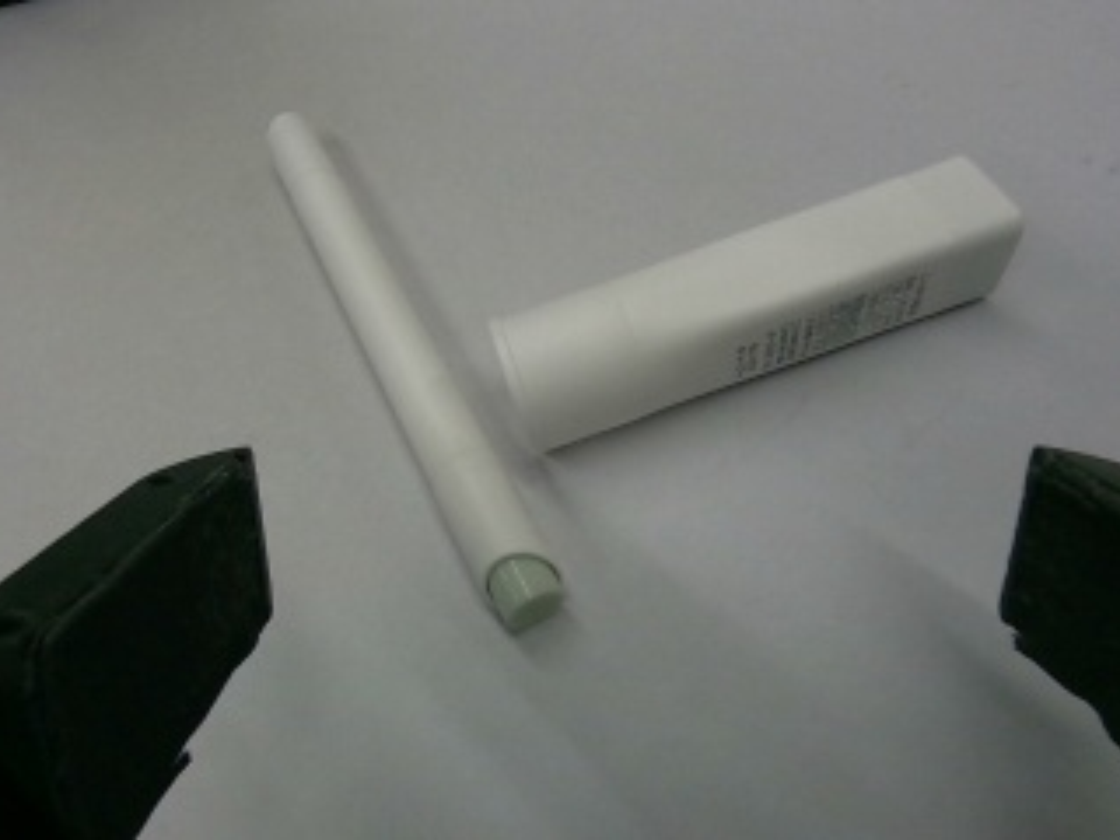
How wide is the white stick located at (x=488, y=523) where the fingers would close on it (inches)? The breadth of the white stick located at (x=488, y=523) is about 0.4 inches.
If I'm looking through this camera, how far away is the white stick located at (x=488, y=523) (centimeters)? The distance between the lens and the white stick located at (x=488, y=523) is 12.1 centimeters.
